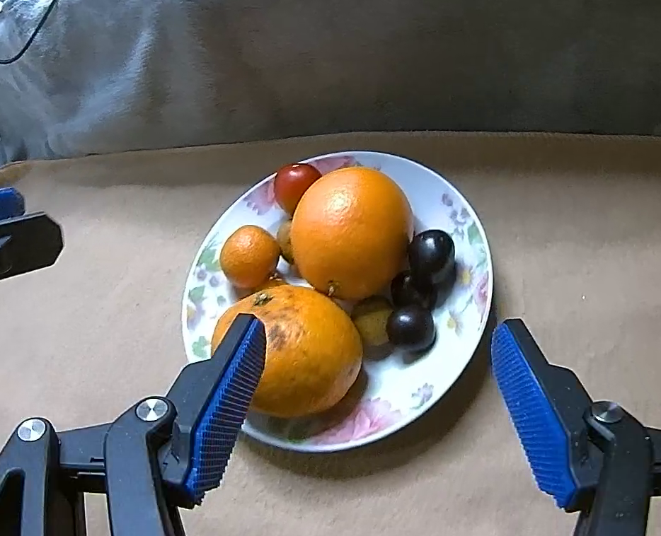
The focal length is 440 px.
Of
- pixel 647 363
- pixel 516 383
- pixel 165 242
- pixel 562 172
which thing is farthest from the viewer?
pixel 165 242

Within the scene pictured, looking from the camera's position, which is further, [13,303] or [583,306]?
[13,303]

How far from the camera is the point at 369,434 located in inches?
7.82

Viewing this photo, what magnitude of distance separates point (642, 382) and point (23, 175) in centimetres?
66.4

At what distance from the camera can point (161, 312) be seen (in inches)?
12.13

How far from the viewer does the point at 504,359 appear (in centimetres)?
10.6

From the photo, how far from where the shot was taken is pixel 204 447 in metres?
0.075

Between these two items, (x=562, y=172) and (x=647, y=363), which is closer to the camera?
(x=647, y=363)

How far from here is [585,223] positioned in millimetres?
234

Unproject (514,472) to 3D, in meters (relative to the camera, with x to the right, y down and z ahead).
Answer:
(0.090, 0.108, 0.192)

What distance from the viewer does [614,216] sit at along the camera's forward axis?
0.228 m

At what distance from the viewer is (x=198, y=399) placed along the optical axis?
0.085 meters

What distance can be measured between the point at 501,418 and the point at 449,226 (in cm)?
11.2

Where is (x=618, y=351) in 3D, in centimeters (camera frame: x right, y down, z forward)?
(15.6, 5.1, 19.9)

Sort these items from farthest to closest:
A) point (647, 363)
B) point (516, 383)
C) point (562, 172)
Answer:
point (562, 172) → point (647, 363) → point (516, 383)

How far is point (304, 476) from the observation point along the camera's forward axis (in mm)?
226

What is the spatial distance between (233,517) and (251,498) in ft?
0.064

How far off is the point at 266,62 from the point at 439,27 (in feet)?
0.371

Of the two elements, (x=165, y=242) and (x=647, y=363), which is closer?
(x=647, y=363)

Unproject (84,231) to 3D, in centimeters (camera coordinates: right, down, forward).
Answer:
(-24.8, -2.9, 38.6)

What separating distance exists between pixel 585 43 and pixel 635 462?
0.750 ft

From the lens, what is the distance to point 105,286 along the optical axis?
1.123 feet

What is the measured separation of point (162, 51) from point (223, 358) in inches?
9.74
